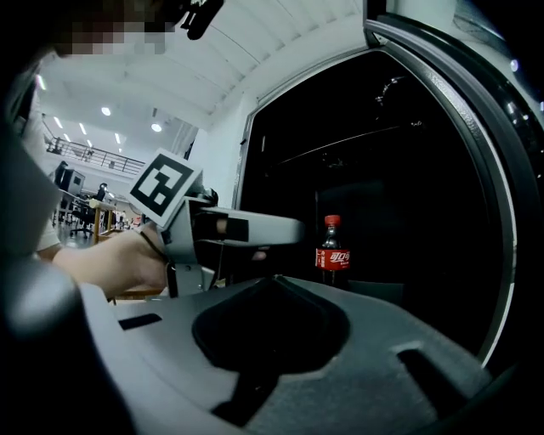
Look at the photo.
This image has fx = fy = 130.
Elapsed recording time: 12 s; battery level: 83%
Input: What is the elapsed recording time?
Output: The elapsed recording time is 12 seconds.
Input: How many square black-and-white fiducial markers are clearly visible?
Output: One.
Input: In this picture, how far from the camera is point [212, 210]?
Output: 0.120 m.
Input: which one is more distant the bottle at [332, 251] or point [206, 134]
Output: Point [206, 134].
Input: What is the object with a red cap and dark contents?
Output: A bottle of cola.
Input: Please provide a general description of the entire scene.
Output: A gripper is positioned before a dark, glossy compartment or surface framed by a light-coloured edge, with a drink standing near its jaws. A person's arm is visible on the left. Behind it is a bright indoor space with a white ceiling, lights and furniture.
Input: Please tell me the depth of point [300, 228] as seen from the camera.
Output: 0.136 m.
